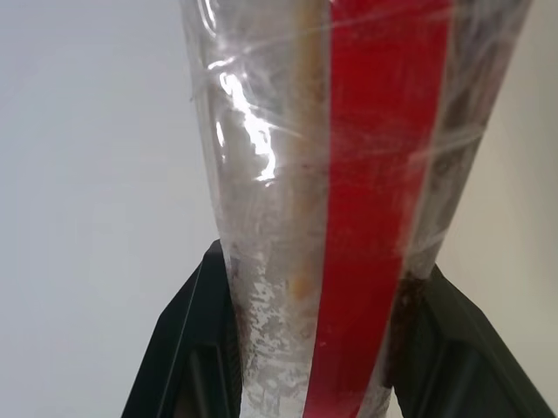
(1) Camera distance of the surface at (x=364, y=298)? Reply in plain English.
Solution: Along the camera's viewing axis, the surface at (x=364, y=298) is 6.3 centimetres out.
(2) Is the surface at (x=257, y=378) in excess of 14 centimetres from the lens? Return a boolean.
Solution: False
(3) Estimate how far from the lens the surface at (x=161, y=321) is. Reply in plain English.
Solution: The surface at (x=161, y=321) appears at a camera distance of 6.4 centimetres.
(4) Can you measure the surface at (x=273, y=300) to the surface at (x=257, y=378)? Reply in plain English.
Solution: The surface at (x=257, y=378) lies at a distance from the surface at (x=273, y=300) of about 2.0 centimetres.
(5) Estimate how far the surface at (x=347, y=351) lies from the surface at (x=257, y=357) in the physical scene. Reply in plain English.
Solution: Between the surface at (x=257, y=357) and the surface at (x=347, y=351), the distance is 1.8 centimetres.
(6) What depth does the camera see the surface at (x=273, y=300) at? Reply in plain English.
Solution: The z-distance from the camera to the surface at (x=273, y=300) is 6.6 centimetres.
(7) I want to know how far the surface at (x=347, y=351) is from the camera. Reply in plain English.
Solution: The camera is separated from the surface at (x=347, y=351) by 6.7 centimetres.
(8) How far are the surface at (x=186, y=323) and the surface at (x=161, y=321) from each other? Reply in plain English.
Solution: The surface at (x=161, y=321) lies at a distance from the surface at (x=186, y=323) of about 0.5 centimetres.
